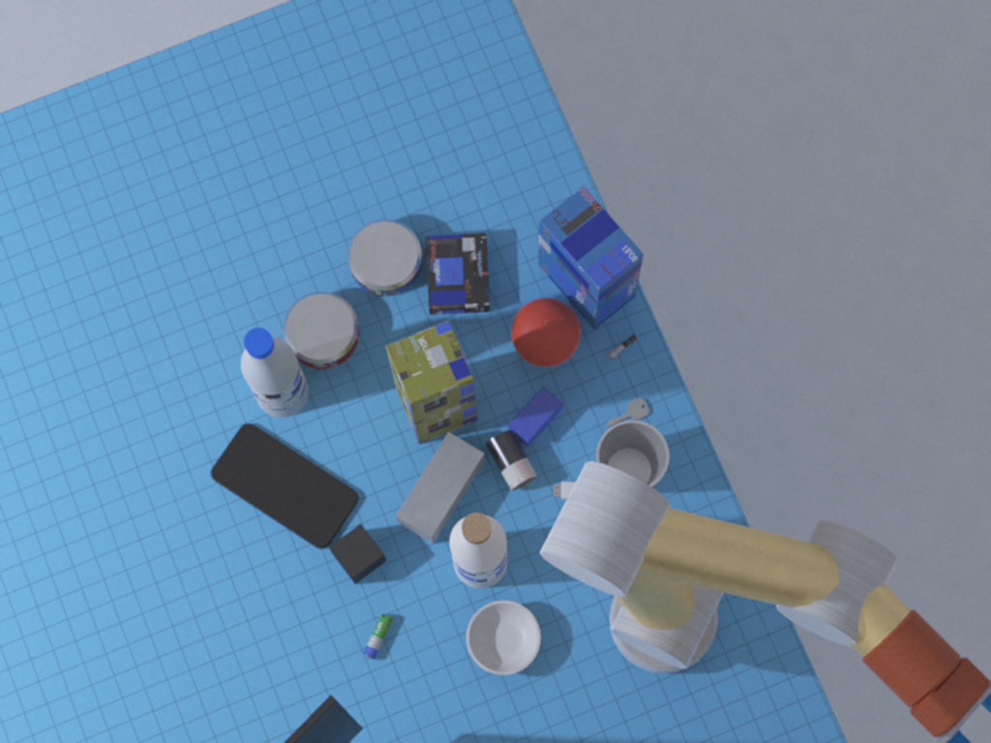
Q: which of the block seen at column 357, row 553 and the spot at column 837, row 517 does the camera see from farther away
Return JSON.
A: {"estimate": "spot at column 837, row 517"}
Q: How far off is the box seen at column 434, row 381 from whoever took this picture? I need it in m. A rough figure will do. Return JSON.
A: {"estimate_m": 2.2}
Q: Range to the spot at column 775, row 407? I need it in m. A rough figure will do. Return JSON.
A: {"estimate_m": 3.2}
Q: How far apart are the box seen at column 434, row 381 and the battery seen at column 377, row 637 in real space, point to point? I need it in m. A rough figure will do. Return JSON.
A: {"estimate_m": 0.3}
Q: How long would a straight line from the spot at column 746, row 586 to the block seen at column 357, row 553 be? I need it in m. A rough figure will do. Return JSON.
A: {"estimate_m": 0.5}
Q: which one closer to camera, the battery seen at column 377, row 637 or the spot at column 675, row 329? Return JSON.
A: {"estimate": "battery seen at column 377, row 637"}
